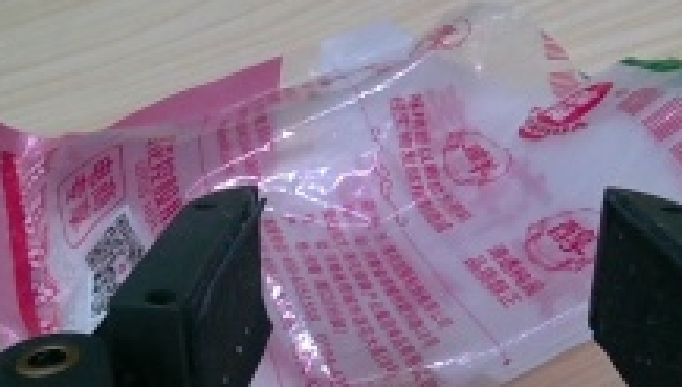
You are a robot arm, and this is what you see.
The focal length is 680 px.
Seen from the camera, the spot at x=202, y=136 lies at a depth of 18.5 centimeters.
distance from the spot at x=146, y=127 to the spot at x=642, y=114 is roughly 13.8 centimeters
The distance between the lens and the spot at x=146, y=127 is 20.8 centimeters.
Depth comparison of the spot at x=466, y=269 and the spot at x=331, y=7: the farther is the spot at x=331, y=7.
The estimated depth of the spot at x=4, y=108 from the camera is 27.7 centimeters.
The nearer to the camera, of the spot at x=642, y=114 and the spot at x=495, y=382, is the spot at x=495, y=382.
